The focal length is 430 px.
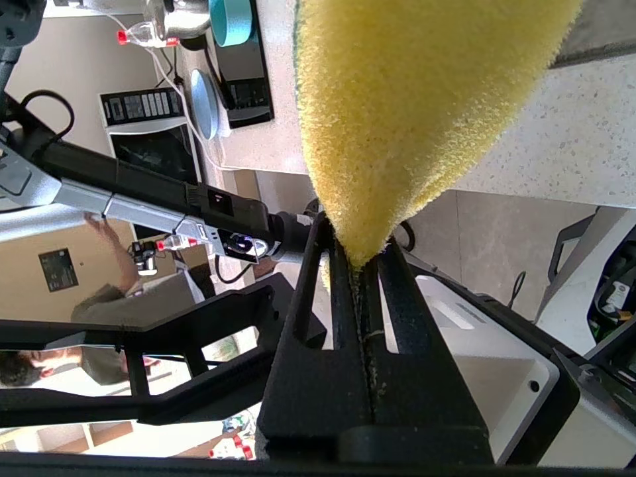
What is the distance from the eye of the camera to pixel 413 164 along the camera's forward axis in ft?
0.293

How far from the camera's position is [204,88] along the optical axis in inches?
48.78

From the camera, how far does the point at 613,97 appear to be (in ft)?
0.977

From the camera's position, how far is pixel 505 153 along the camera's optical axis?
0.387m

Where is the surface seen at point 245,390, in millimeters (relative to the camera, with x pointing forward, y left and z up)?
(304, 52, -109)

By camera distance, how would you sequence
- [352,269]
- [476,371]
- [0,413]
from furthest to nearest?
1. [476,371]
2. [0,413]
3. [352,269]

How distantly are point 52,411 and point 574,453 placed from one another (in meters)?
0.421

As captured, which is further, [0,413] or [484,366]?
[484,366]

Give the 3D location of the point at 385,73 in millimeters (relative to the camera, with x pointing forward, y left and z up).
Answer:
(79, -12, 31)

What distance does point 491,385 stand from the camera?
404 mm

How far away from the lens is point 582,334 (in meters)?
1.071

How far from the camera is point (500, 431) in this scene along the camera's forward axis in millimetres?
436

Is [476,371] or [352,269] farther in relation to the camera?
[476,371]

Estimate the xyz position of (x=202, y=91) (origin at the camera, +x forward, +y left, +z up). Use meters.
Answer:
(1.262, 0.347, 0.439)

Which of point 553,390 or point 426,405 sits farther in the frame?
point 553,390

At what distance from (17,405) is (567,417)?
1.424 feet

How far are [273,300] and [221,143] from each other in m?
1.063

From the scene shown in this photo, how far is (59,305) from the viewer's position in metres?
3.469

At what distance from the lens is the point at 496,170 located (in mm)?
401

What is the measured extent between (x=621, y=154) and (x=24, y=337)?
1.438ft

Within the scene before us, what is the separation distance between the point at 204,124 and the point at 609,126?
1211 mm

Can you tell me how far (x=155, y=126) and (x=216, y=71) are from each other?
45.1 centimetres

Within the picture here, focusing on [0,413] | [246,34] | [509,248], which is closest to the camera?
[0,413]
